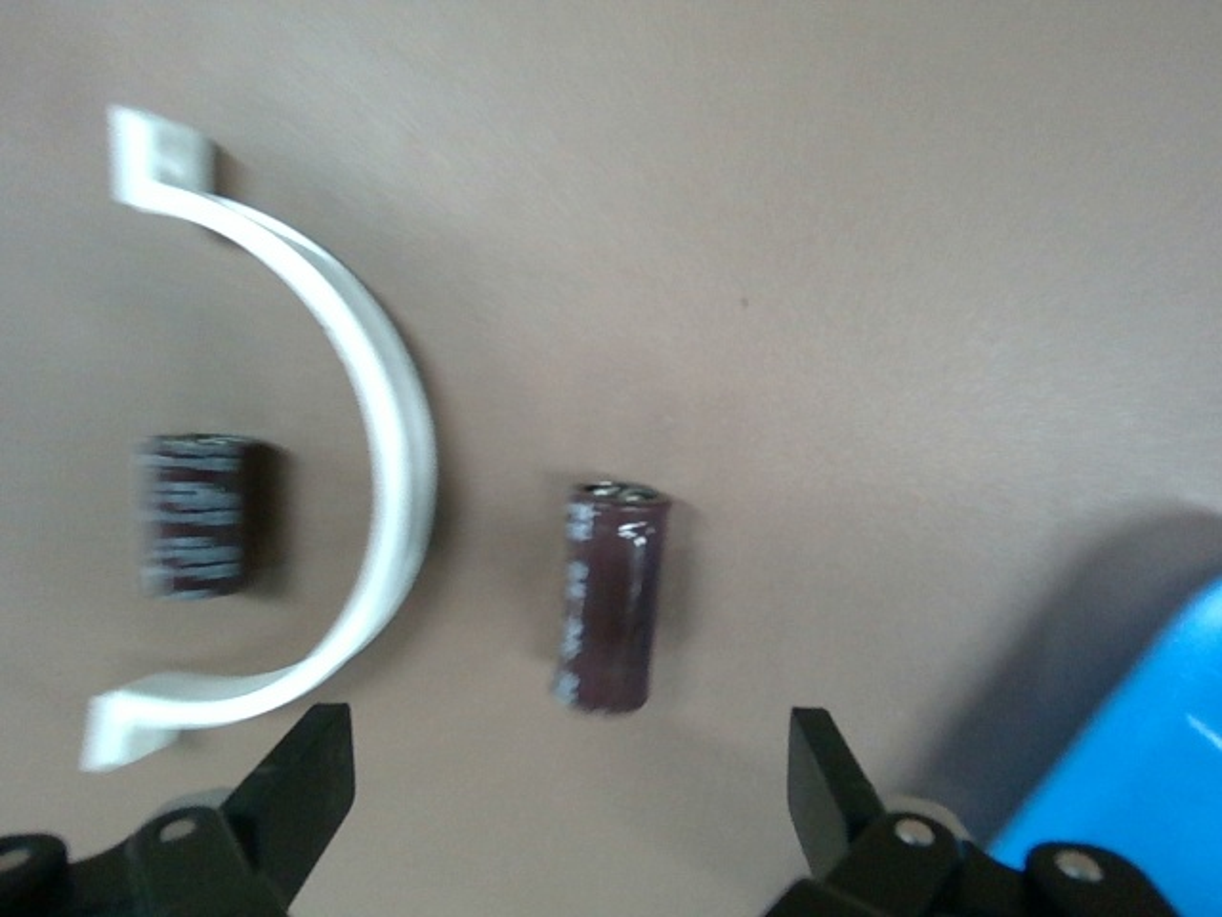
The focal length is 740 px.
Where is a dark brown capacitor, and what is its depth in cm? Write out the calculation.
Pixel: (615, 595)
Endpoints: (596, 711), (622, 481)
Apparent size = √((622 - 596)² + (711 - 481)²) = 231 px
Physical size ≈ 6.6 cm
Depth = focal length · physical size / apparent size = 740 · 6.6 / 231 = 21.1 cm
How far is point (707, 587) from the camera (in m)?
0.227
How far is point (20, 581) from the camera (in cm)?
25.4
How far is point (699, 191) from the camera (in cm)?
21.0
